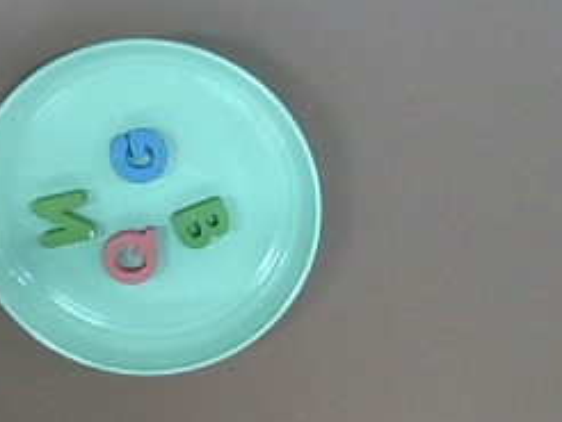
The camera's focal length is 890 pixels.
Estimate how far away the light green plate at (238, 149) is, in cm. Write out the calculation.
Physical size: about 20.0 cm
Opposite edges: (69, 356), (219, 57)
Size in pixels = sqrt((219 - 69)^2 + (356 - 57)^2) = 335 px
Distance from the camera = focal length * physical size / size in pixels = 890 * 20.0 / 335 = 53.1 cm
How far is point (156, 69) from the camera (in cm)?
49.5
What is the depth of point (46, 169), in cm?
51.2
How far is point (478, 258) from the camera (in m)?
0.55
